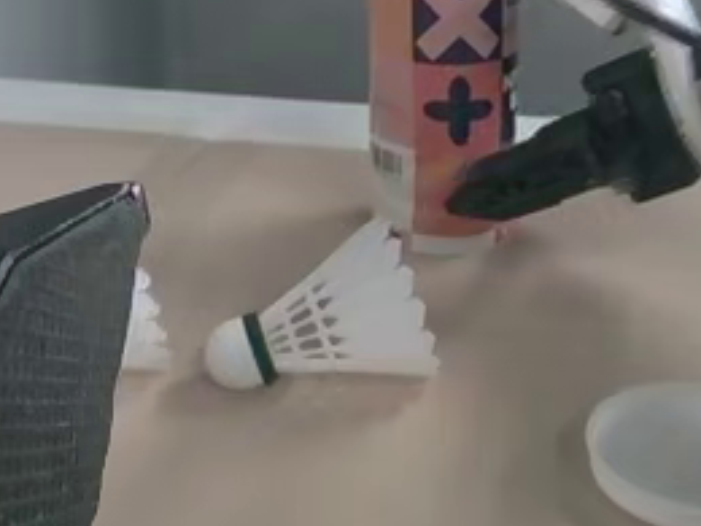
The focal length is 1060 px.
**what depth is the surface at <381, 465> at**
The camera is 0.337 meters from the surface at <381, 465>.

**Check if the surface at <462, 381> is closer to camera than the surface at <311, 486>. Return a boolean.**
False

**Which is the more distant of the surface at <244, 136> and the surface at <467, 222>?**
The surface at <244, 136> is further away.

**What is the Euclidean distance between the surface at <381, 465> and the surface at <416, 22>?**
Around 0.185 meters, point to point.

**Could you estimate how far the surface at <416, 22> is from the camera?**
Roughly 0.427 meters.

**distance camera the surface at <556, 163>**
I'd say 0.417 meters.

